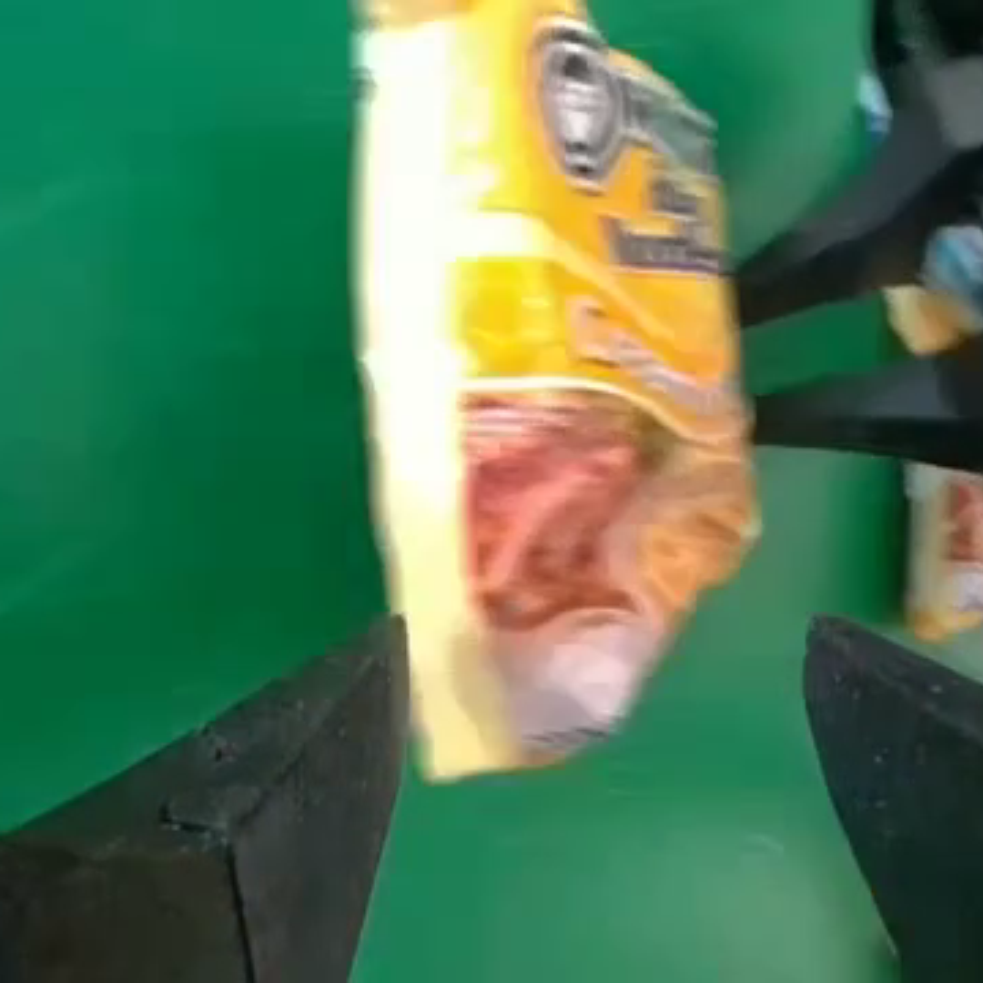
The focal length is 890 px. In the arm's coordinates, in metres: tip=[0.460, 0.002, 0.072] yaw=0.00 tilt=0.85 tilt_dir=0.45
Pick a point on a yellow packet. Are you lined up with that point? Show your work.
Yellow packet: pixel (566, 514)
Where the gripper would land if it went straight down: (520, 639)
Offset right in the picture ≈ 0.009 m
Offset up in the picture ≈ 0.017 m
Picture right, in the arm's axes = (cos(yaw), sin(yaw)) = (cos(0.00), sin(0.00)) = (1.000, 0.000)
Picture up, in the arm's axes = (-sin(yaw), cos(yaw)) = (0.000, 1.000)
Move = offset right × picture right + offset up × picture up = 0.009 × (1.000, 0.000) + 0.017 × (0.000, 1.000) = (0.009, 0.017) m
New position = tip + move = (0.460, 0.002) + (0.009, 0.017) = (0.469, 0.019) m
Distance to move = √(0.009² + 0.017²) = 0.019 m
Lined up (within 0.02 m)? 0.019 < 0.02, so yes
